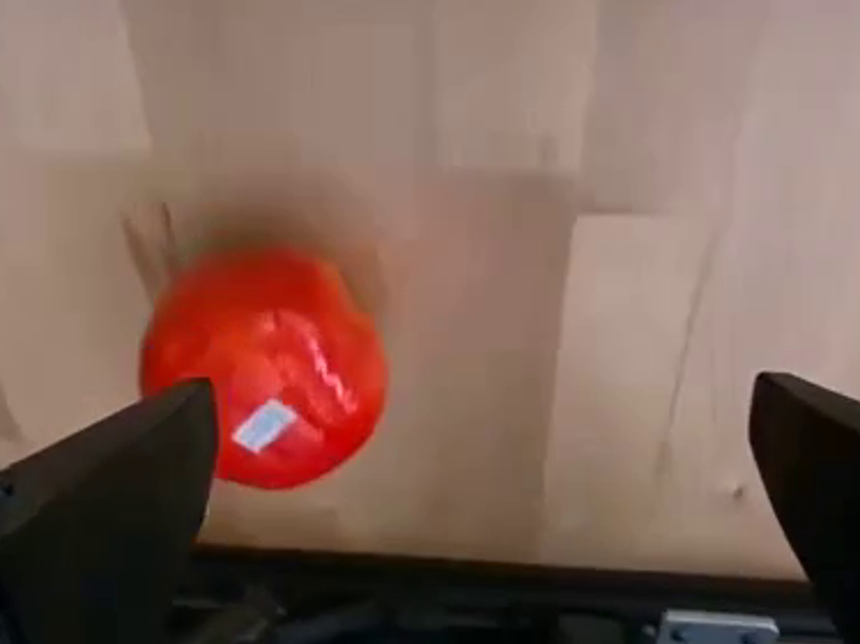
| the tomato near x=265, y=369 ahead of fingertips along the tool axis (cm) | 10 |
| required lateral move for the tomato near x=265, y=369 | left |
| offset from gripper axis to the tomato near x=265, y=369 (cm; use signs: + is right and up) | -5, -4 |
